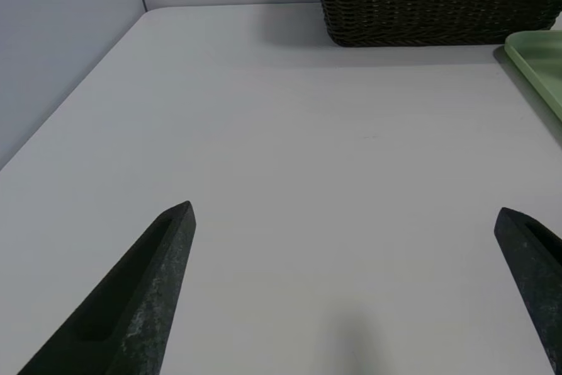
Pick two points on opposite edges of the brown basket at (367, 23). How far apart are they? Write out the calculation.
Real size ≈ 23.4 cm
Edge pixels: (326, 23), (553, 23)
Apparent size = 553 - 326 = 227 px
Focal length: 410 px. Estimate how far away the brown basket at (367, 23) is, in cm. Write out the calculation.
Distance from the camera = focal length · real size / apparent size = 410 · 23.4 / 227 = 42.3 cm
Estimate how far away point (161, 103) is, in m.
0.367
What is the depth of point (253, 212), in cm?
26.2
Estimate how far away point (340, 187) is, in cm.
27.6
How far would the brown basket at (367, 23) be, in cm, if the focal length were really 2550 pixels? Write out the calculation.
Distance from the camera = focal length · real size / apparent size = 2550 · 23.4 / 227 = 262.9 cm
